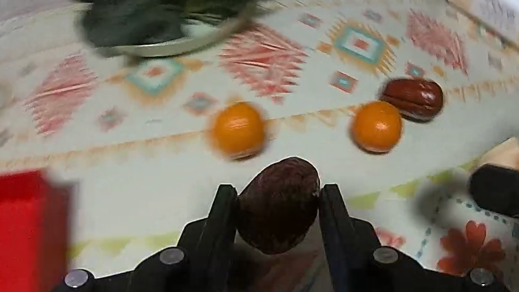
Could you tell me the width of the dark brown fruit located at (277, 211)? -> 40 millimetres
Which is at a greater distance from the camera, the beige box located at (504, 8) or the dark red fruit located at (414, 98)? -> the beige box
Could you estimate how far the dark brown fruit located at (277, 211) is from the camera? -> 112 millimetres
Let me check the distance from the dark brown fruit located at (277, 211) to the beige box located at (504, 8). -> 352 millimetres
